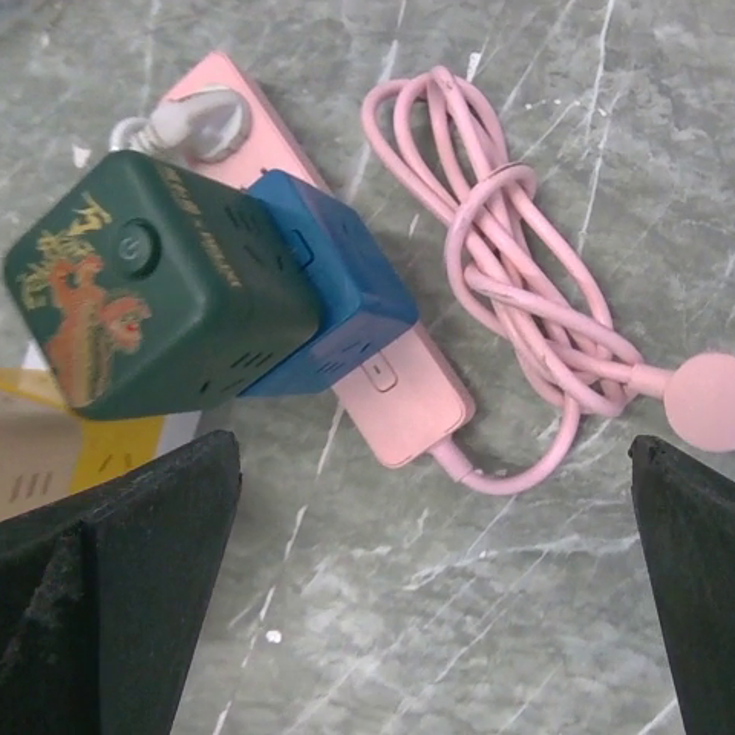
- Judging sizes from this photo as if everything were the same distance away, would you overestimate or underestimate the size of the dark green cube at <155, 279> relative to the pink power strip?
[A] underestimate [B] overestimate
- [B] overestimate
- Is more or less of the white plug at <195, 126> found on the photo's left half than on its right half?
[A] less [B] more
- [B] more
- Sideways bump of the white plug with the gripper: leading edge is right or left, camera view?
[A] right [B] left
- [B] left
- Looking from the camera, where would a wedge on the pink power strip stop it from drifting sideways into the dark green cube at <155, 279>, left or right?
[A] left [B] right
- [A] left
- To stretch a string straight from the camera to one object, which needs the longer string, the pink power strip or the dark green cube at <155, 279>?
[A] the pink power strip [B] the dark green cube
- [A] the pink power strip
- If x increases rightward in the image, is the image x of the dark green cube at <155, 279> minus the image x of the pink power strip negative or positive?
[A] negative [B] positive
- [A] negative
